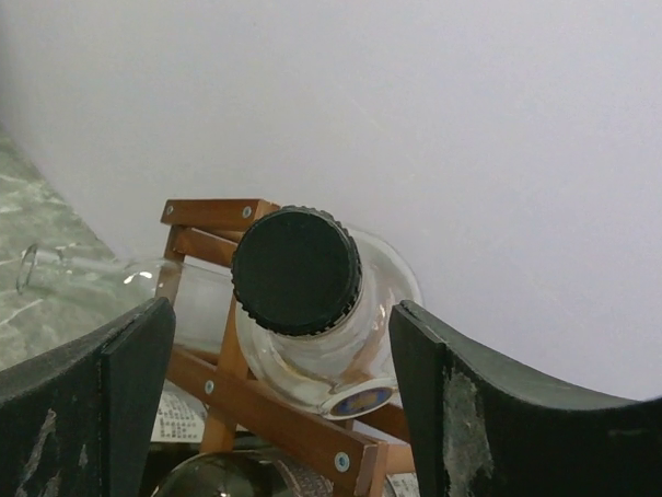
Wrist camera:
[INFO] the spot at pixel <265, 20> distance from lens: 43 centimeters.
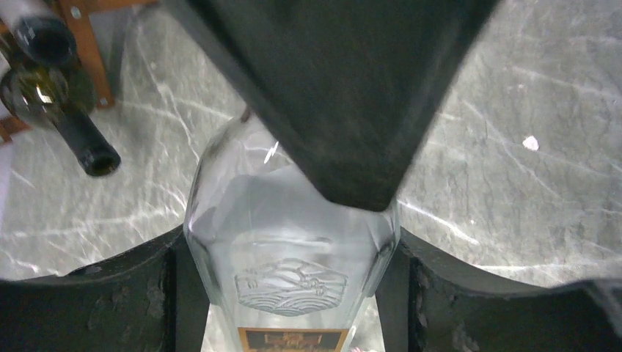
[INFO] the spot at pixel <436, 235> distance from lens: 24 centimeters.
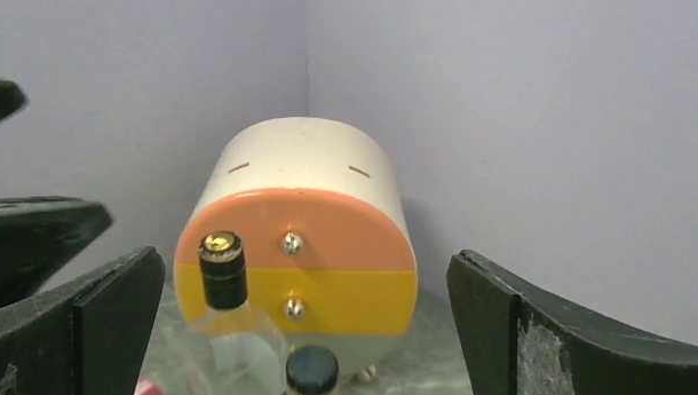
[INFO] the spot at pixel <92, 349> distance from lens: 10 centimeters.
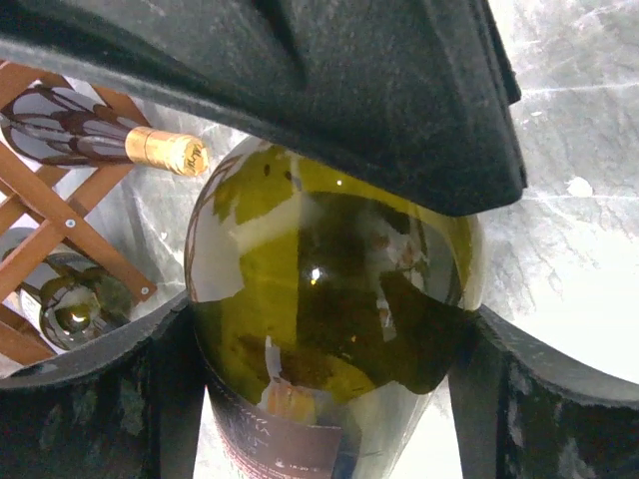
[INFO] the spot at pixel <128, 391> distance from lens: 8 centimeters.
